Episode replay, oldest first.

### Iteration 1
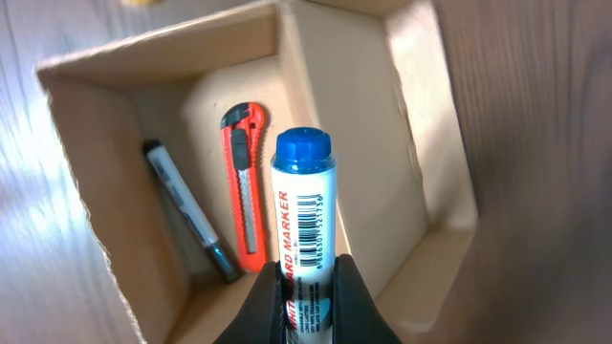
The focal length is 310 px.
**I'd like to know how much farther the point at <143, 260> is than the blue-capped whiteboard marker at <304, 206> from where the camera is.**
14.1 cm


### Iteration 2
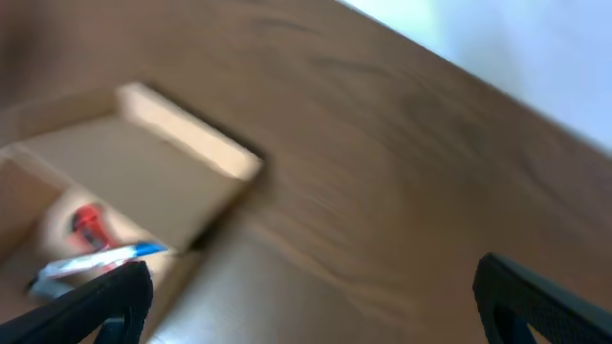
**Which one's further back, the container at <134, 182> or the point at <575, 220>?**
The point at <575, 220>

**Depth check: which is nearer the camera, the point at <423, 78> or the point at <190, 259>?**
The point at <190, 259>

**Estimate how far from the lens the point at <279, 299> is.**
36.7 cm

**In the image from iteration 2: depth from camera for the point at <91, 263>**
35.9 cm

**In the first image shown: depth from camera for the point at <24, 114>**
25.6 cm

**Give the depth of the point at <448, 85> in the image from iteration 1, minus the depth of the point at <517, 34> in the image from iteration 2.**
-9.5 cm

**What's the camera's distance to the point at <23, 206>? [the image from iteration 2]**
34.0 cm

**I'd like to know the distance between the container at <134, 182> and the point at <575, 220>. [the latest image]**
54.4 cm

